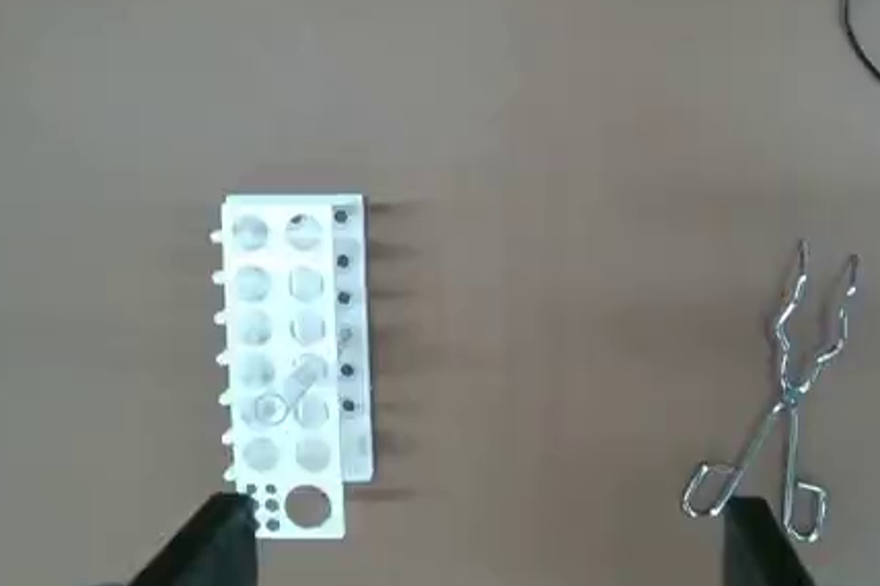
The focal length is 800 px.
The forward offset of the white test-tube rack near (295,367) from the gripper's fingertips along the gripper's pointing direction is 13.5 inches.
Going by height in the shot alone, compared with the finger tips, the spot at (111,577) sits lower.
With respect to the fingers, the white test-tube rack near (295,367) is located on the left.
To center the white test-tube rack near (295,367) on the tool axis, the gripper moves 6.0 inches to the left and 2.7 inches down.
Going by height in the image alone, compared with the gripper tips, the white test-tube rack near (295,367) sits higher.
